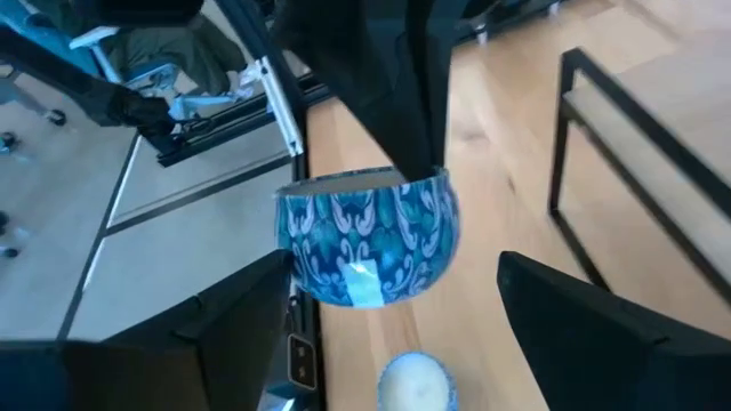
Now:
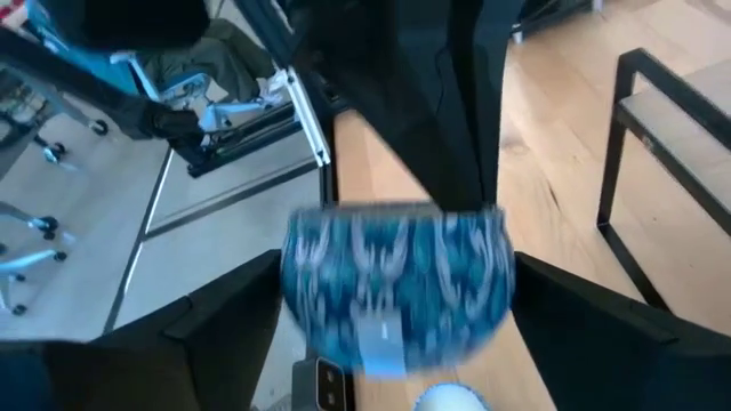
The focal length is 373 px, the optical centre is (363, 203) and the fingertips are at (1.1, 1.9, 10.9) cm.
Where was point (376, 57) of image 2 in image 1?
[348, 39]
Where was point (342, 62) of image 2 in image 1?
[319, 43]
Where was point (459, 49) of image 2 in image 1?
[414, 35]
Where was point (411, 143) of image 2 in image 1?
[375, 114]
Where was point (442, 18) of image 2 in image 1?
[401, 9]
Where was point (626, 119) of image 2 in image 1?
[569, 111]
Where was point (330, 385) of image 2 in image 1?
[301, 359]
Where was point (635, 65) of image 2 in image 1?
[575, 62]
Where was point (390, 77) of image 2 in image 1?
[358, 56]
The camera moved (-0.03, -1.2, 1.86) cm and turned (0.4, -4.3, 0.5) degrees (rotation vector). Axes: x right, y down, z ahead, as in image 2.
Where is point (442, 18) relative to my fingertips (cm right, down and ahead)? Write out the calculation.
Match in image 1: (401, 9)
Lens distortion: small
Corrected for the turn = (401, 9) rotated by (-0.4, 4.3, -0.5) degrees = (428, 10)
Parallax in x = 428 - 442 = -14 px
Pixels from centre = 428 - 363 = 65 px
Depth = (focal length · move right - pixels from centre · move ahead) / parallax = (373 · (-0.03) - 65 · 1.86) / (-14) = (-11.19 - 120.9) / (-14) = -132.09 / (-14) = 9.4 cm
Right of the camera = (x - centre x) · depth / focal length = (442 - 363) · 9.4 / 373 = 2.0 cm
Down from the camera = (y - centre y) · depth / focal length = (18 - 203) · 9.4 / 373 = -4.7 cm
Offset = (right, down, depth) - fingertips = (2.0, -4.7, 9.4) - (1.1, 1.9, 10.9) = (0.9, -6.6, -1.5) cm
Between the fingers? no
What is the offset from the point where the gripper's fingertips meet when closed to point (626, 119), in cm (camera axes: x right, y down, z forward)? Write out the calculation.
Match in image 1: (569, 111)
Lens distortion: small
Corrected for the turn = (569, 111) rotated by (-0.4, 4.3, -0.5) degrees = (606, 108)
Parallax in x = 606 - 626 = -20 px
Pixels from centre = 606 - 363 = 243 px
Depth = (focal length · move right - pixels from centre · move ahead) / parallax = (373 · (-0.03) - 243 · 1.86) / (-20) = (-11.19 - 451.98) / (-20) = -463.17 / (-20) = 23.2 cm
Right of the camera ≈ 16.6 cm
Down from the camera ≈ -5.3 cm
Offset = (right, down, depth) - fingertips = (16.6, -5.3, 23.2) - (1.1, 1.9, 10.9) = (15.5, -7.2, 12.3) cm
Between the fingers? no
